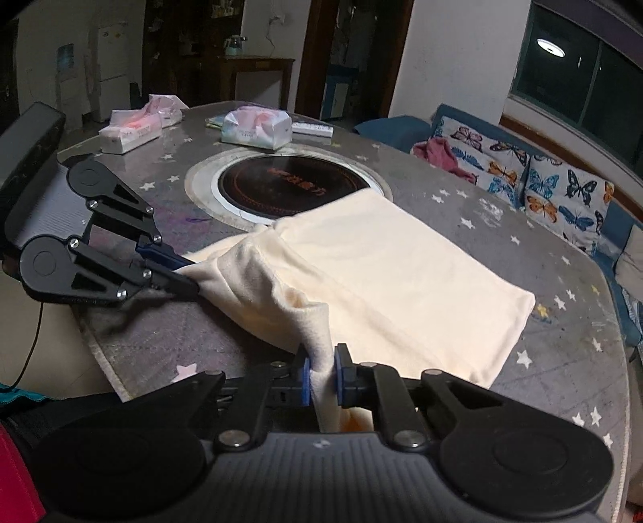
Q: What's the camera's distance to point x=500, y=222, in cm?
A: 47.0 centimetres.
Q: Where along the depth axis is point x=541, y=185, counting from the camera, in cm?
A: 135.2 centimetres.
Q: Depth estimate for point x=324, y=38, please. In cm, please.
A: 193.2 centimetres.
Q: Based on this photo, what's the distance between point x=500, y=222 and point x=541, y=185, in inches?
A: 54.9 inches.
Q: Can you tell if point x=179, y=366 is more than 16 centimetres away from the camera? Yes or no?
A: Yes.
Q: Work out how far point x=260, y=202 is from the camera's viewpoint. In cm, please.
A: 38.5 centimetres.
